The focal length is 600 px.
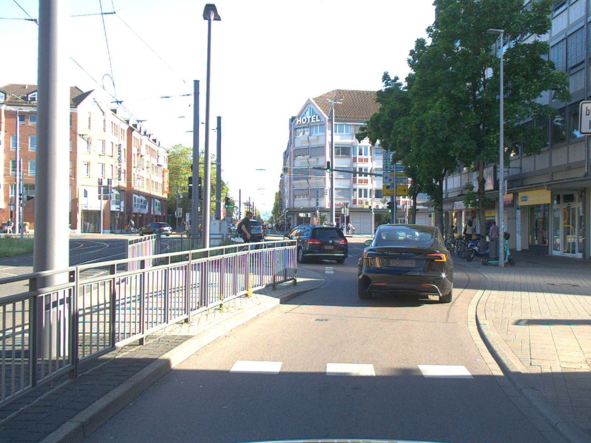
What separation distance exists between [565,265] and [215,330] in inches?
729

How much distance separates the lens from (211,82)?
9448mm

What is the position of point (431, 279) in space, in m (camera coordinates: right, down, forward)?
(2.42, 0.99, 10.55)

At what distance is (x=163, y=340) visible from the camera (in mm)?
7048

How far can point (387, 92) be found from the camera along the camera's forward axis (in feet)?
112

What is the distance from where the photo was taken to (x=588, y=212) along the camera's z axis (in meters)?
25.4

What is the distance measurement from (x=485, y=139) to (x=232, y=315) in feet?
58.4

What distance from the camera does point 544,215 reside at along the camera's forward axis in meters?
32.7

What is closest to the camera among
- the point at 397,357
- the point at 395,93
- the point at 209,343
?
the point at 397,357

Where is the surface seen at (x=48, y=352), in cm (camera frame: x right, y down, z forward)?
(-198, 100, 489)

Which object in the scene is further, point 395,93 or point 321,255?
point 395,93

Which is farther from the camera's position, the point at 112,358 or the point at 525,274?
the point at 525,274

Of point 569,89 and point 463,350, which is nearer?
point 463,350

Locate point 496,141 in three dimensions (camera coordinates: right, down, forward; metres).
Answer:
(8.04, -3.06, 23.57)

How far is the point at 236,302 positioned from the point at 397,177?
121 ft

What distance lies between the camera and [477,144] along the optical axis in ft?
84.8

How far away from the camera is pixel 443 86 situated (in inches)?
954

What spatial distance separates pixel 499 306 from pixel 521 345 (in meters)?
3.82

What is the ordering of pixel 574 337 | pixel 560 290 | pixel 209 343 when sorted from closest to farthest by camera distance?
pixel 209 343 → pixel 574 337 → pixel 560 290

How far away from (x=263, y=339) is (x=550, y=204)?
2521 centimetres

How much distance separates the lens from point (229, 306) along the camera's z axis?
978cm

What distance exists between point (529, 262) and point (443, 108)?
23.2 feet

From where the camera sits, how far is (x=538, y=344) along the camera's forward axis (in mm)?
7493
